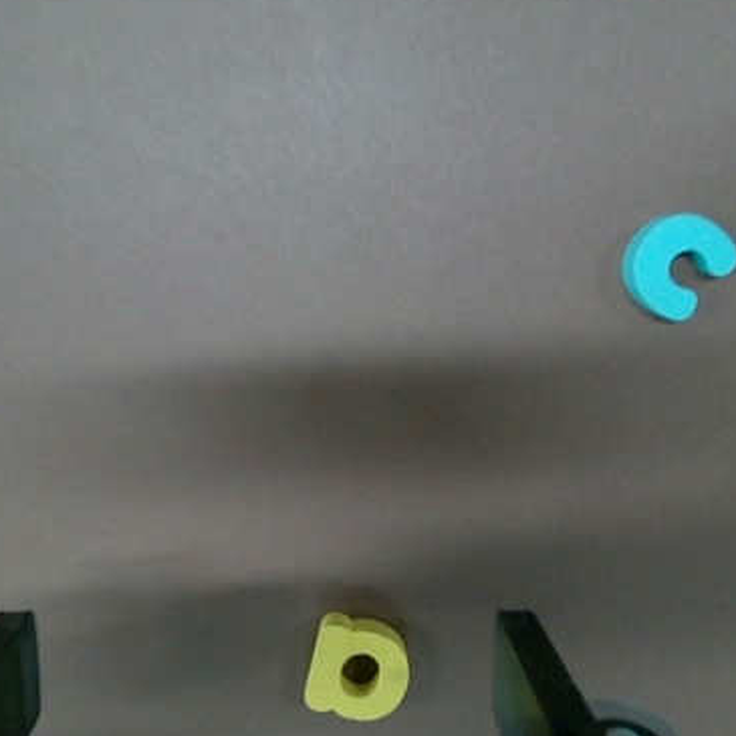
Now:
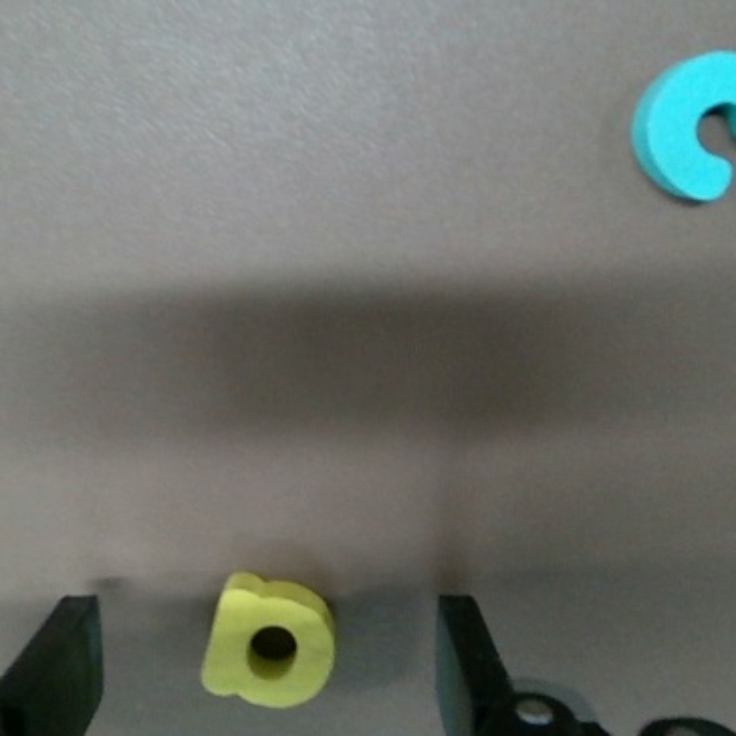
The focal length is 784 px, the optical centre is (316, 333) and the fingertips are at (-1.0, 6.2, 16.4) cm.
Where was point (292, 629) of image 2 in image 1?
[376, 656]
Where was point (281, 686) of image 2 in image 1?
[368, 703]
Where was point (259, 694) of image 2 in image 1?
[350, 710]
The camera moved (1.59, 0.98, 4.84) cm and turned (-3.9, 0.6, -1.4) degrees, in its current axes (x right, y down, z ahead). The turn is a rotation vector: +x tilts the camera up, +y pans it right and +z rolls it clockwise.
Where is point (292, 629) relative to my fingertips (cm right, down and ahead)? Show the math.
Same point in image 1: (376, 656)
Lens distortion: small
Without the rotation = (376, 656) rotated by (3.9, -0.6, 1.4) degrees = (359, 596)
Shift in x = 359 - 292 = 67 px
Pixels from centre = 359 - 316 = 43 px
Depth = (focal length · move right - pixels from centre · move ahead) / shift = (784 · 1.59 - 43 · 4.84) / 67 = (1246.56 - 208.12) / 67 = 1038.44 / 67 = 15.5 cm
Right of the camera = (x - centre x) · depth / focal length = (292 - 316) · 15.5 / 784 = -0.5 cm
Down from the camera = (y - centre y) · depth / focal length = (629 - 333) · 15.5 / 784 = 5.9 cm
Offset = (right, down, depth) - fingertips = (-0.5, 5.9, 15.5) - (-1.0, 6.2, 16.4) = (0.5, -0.3, -0.9) cm
Would closing now pinch that exact spot? yes
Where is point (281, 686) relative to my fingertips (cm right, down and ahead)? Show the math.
Same point in image 1: (368, 703)
Lens distortion: small
Without the rotation = (368, 703) rotated by (3.9, -0.6, 1.4) degrees = (350, 641)
Shift in x = 350 - 281 = 69 px
Pixels from centre = 350 - 316 = 34 px
Depth = (focal length · move right - pixels from centre · move ahead) / shift = (784 · 1.59 - 34 · 4.84) / 69 = (1246.56 - 164.56) / 69 = 1082 / 69 = 15.7 cm
Right of the camera = (x - centre x) · depth / focal length = (281 - 316) · 15.7 / 784 = -0.7 cm
Down from the camera = (y - centre y) · depth / focal length = (686 - 333) · 15.7 / 784 = 7.1 cm
Offset = (right, down, depth) - fingertips = (-0.7, 7.1, 15.7) - (-1.0, 6.2, 16.4) = (0.3, 0.9, -0.7) cm
Would closing now pinch that exact spot? yes
